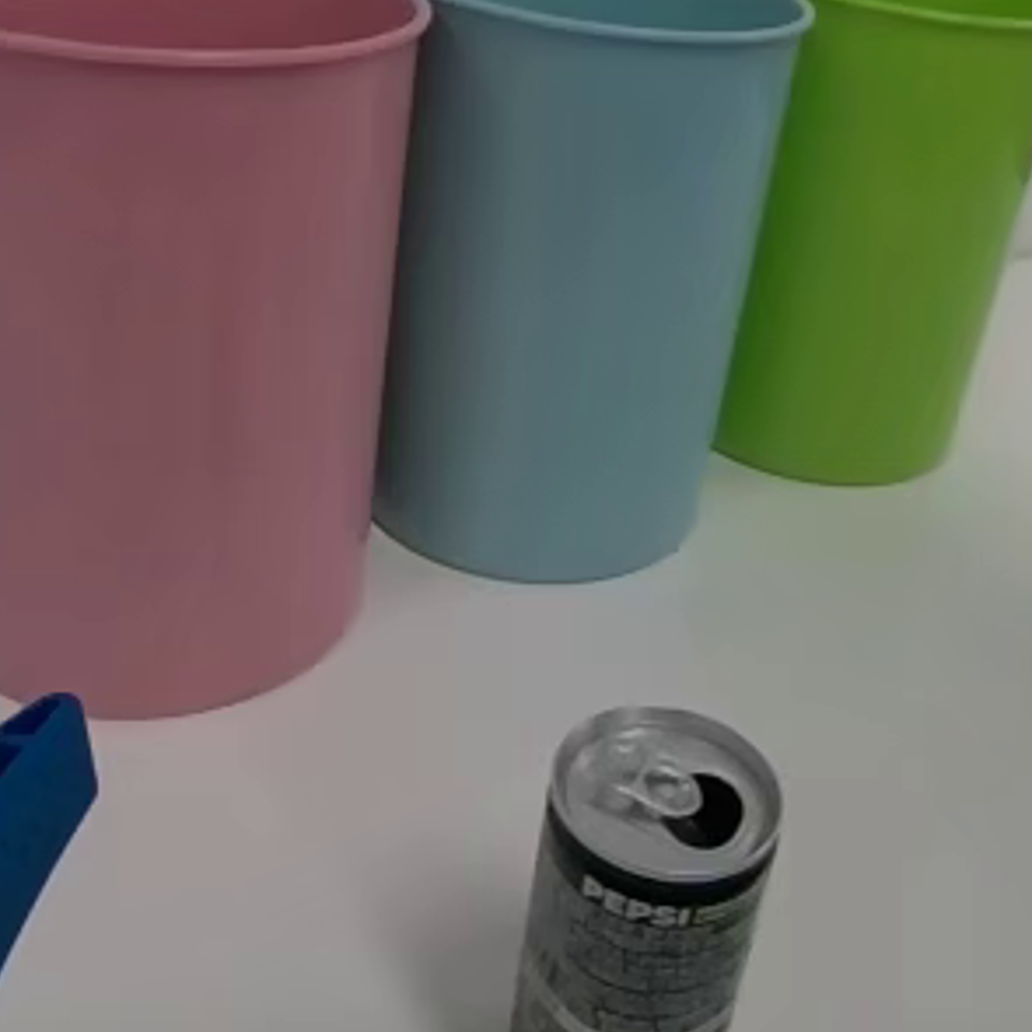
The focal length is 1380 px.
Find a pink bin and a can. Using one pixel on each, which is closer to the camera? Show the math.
Pink bin: pixel (131, 292), depth: about 37.8 cm
Can: pixel (645, 946), depth: about 29.2 cm
Comparison: 29.2 < 37.8
Closer to the camera: can
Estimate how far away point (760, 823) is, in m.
0.304
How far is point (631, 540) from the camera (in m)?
0.548
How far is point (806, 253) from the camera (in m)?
0.588
